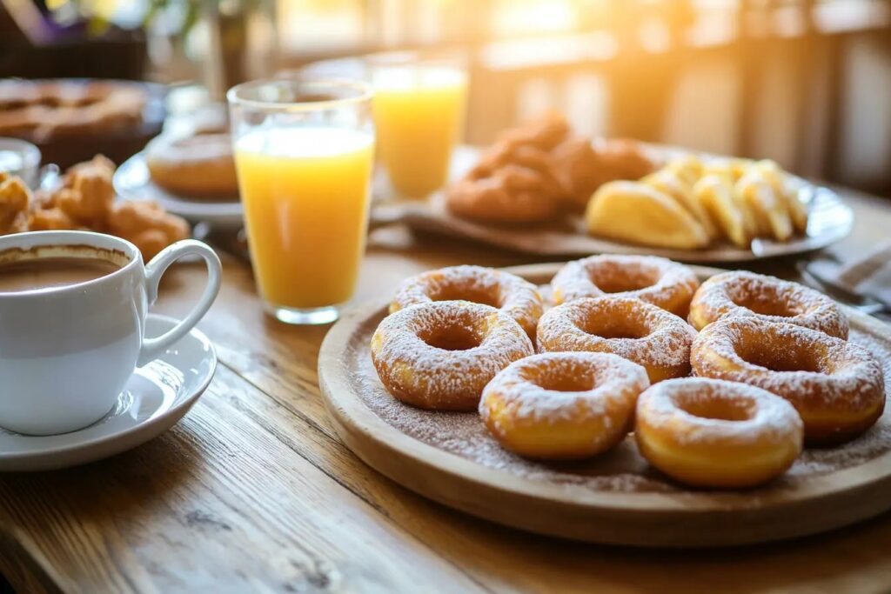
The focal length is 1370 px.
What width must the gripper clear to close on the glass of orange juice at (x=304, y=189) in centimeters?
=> Roughly 7 centimetres
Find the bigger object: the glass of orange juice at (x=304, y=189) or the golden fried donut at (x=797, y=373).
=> The glass of orange juice
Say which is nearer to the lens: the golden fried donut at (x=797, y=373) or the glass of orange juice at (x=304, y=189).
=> The golden fried donut
